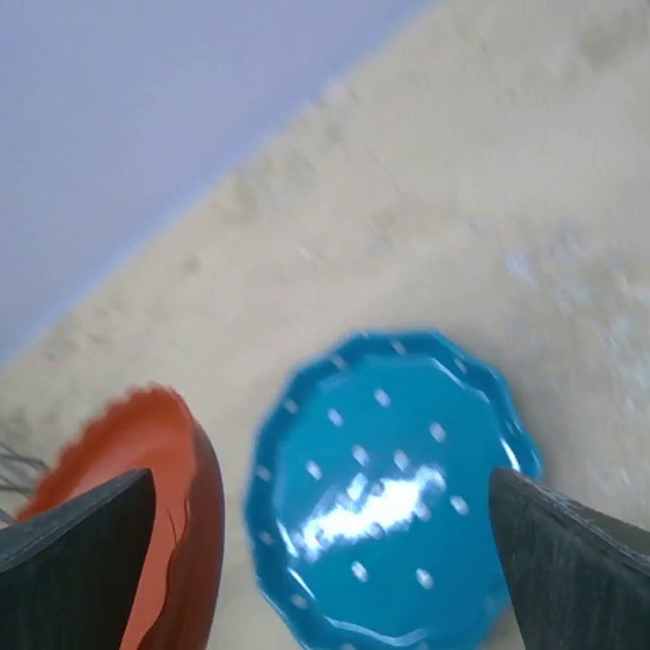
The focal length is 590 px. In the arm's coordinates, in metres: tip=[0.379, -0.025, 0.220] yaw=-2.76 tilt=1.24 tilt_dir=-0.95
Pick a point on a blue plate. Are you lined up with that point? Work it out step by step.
Blue plate: at (393, 427)
Where the gripper would land, going straight down: (555, 537)
Offset right in the image ≈ -0.084 m
Offset up in the image ≈ 0.069 m
Image right, in the arm's axes = (cos(yaw), sin(yaw)) = (cos(-2.76), sin(-2.76)) = (-0.928, -0.372)
Image up, in the arm's axes = (-sin(yaw), cos(yaw)) = (0.372, -0.928)
Move = offset right · image right + offset up · image up = -0.084 · (-0.928, -0.372) + 0.069 · (0.372, -0.928) = (0.104, -0.033) m
New position = tip + move = (0.379, -0.025) + (0.104, -0.033) = (0.483, -0.058) m
Distance to move = √(0.104² + (-0.033)²) = 0.109 m
Lined up (within 0.02 m)? 0.109 ≥ 0.02, so no
